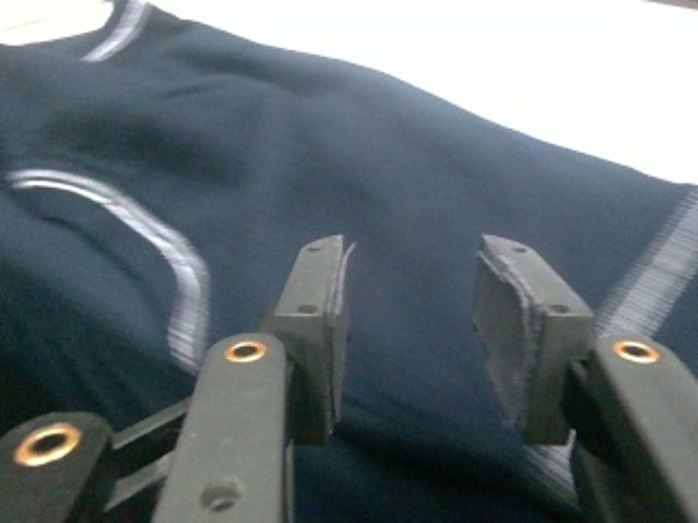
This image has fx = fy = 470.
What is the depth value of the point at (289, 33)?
about 0.375 meters

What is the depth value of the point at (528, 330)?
about 0.081 meters

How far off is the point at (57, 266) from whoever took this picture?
about 0.211 meters

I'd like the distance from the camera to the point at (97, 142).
about 0.270 meters

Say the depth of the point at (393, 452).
about 0.152 meters

